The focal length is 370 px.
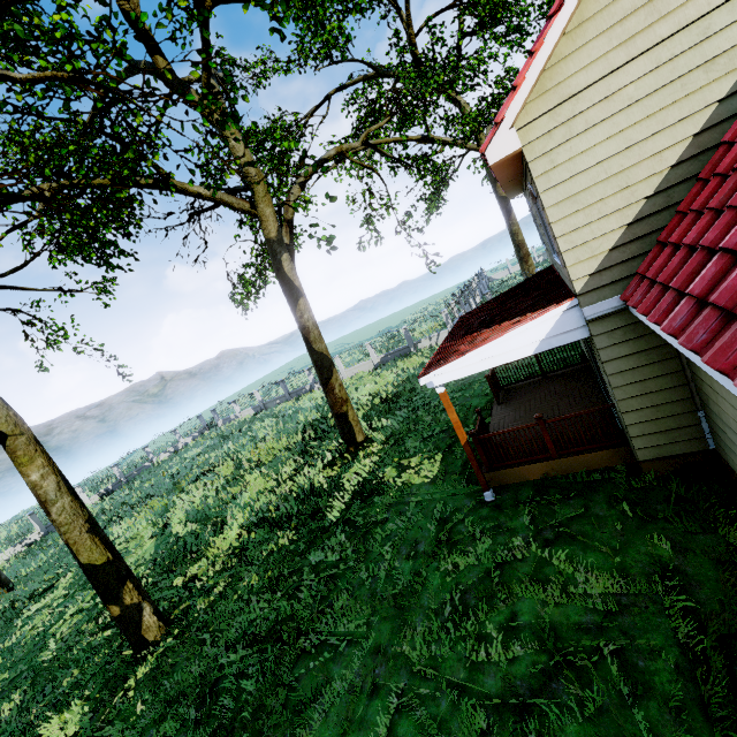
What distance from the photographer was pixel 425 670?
5281 mm

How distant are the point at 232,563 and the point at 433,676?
7.32 metres

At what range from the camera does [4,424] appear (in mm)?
8398

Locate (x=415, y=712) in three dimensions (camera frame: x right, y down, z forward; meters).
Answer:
(0.60, 4.41, 4.73)

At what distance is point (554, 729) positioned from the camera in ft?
13.3

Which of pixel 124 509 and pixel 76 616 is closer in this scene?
pixel 76 616

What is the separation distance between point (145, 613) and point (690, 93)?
1415cm

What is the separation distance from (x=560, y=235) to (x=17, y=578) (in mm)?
29551

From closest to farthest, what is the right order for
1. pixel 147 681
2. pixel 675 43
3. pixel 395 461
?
pixel 675 43 < pixel 147 681 < pixel 395 461

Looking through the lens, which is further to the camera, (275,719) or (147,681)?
(147,681)

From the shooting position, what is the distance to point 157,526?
56.8ft

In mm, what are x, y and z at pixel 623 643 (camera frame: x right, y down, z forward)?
(3055, 3290, 4414)

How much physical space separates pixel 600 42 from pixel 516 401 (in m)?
8.40

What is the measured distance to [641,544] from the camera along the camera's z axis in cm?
557

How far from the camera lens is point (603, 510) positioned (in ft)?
21.2

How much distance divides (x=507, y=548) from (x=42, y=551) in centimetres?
2854

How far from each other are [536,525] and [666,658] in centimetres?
272

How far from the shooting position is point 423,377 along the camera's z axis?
25.2ft

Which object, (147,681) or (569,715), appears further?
(147,681)

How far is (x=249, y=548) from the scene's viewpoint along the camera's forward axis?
11.1m

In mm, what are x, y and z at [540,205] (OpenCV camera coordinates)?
(2883, -2729, 6172)

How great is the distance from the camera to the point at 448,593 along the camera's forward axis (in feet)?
20.3

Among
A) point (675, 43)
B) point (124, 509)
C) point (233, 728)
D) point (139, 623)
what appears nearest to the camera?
point (675, 43)
